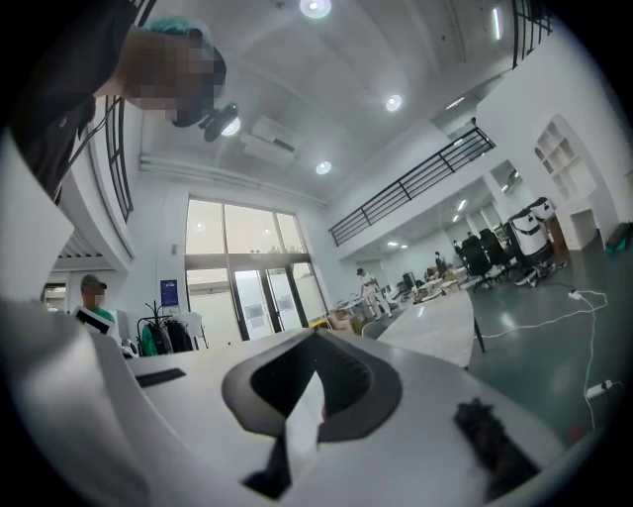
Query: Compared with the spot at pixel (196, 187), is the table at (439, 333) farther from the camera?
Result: No.
